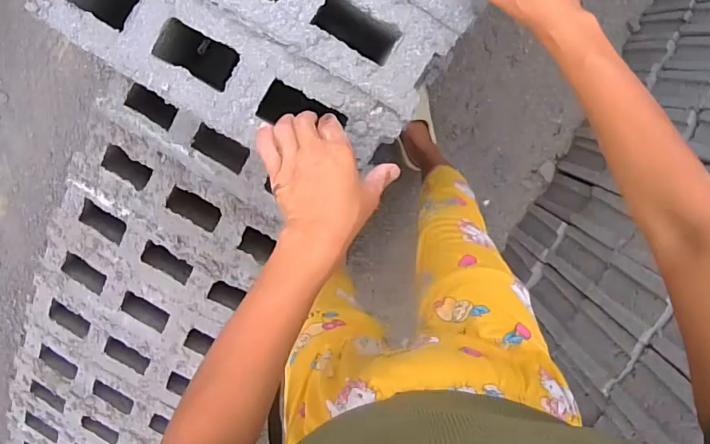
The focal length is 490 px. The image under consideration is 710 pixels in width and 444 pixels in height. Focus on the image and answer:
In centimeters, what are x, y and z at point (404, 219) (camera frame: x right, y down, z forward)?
(12.2, -0.7, 120.1)

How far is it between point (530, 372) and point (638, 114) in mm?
243

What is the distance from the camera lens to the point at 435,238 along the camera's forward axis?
66.2cm

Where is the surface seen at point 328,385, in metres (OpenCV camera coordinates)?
(-0.027, 0.152, 0.440)

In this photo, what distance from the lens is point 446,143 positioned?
1.143 meters

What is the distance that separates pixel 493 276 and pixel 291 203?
0.999ft

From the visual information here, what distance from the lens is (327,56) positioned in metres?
0.425

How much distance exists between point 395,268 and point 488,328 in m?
0.725

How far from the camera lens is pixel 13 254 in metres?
1.195

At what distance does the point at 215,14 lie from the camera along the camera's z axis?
15.96 inches

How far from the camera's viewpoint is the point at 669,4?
3.164 ft

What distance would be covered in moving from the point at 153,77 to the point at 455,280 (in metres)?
0.408

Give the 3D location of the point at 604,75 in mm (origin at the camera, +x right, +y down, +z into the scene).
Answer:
(180, -106, 314)

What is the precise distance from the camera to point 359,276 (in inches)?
48.66

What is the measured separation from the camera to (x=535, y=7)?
0.345 meters

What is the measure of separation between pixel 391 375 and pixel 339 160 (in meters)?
0.182

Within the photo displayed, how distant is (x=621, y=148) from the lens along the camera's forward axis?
0.311m
